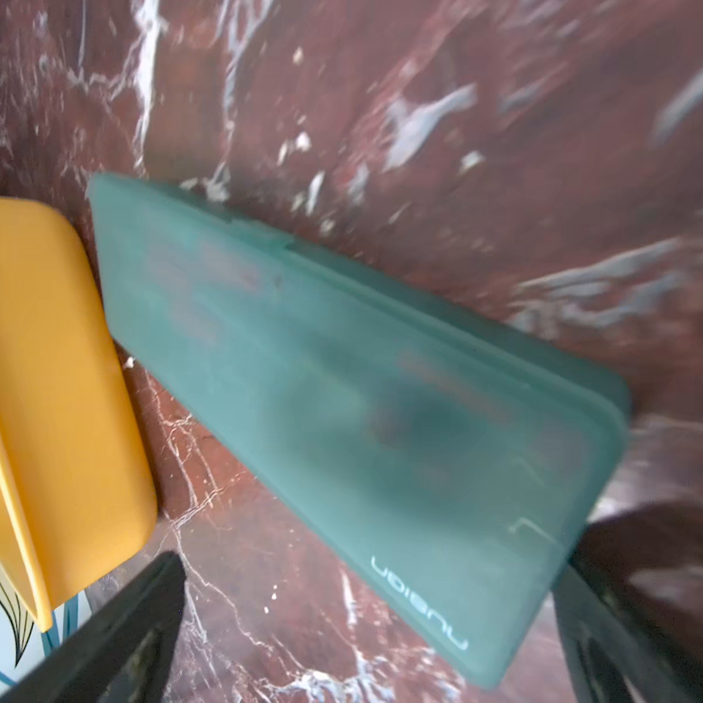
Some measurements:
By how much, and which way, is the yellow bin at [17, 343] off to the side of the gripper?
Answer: Probably 18.2 cm left.
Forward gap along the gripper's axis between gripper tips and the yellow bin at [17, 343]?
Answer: The yellow bin at [17, 343] is 12.0 cm ahead.
